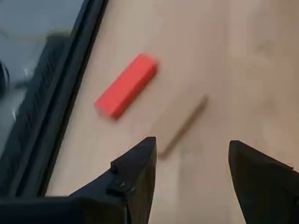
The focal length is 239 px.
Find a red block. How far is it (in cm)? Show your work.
Location: (126, 85)
Edge pixels: (102, 115), (153, 58)
Apparent size = sqrt((153 - 102)**2 + (115 - 58)**2) = 76 px
True size ~ 7.9 cm
Depth = focal length * true size / apparent size = 239 * 7.9 / 76 = 24.8 cm
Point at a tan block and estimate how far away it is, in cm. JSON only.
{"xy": [182, 124], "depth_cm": 23.1}
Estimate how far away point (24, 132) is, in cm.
21.2
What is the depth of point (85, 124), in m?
0.232
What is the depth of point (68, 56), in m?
0.249
